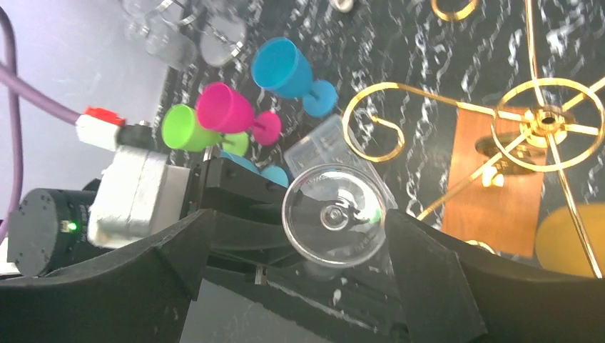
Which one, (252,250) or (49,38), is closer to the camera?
(252,250)

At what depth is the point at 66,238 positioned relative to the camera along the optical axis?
0.617 feet

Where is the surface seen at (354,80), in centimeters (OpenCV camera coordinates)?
(9.9, -18.2, 59.7)

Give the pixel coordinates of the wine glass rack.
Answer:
(545, 118)

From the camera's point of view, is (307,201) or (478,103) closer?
(307,201)

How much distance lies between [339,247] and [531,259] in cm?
38.5

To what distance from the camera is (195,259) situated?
12.3 centimetres

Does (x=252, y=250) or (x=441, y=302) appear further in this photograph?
(x=252, y=250)

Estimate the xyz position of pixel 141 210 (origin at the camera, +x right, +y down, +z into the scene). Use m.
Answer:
(-0.080, 0.018, 0.153)

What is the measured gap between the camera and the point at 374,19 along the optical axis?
1.939 feet

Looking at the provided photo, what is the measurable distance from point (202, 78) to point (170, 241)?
0.776 m

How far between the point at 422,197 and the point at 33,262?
49.1cm

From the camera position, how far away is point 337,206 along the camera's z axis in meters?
0.208

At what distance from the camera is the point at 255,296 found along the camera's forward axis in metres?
0.647

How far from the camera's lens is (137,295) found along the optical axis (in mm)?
80

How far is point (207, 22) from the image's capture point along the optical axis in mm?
753

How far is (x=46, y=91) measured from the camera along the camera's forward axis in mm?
691

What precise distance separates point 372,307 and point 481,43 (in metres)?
0.477
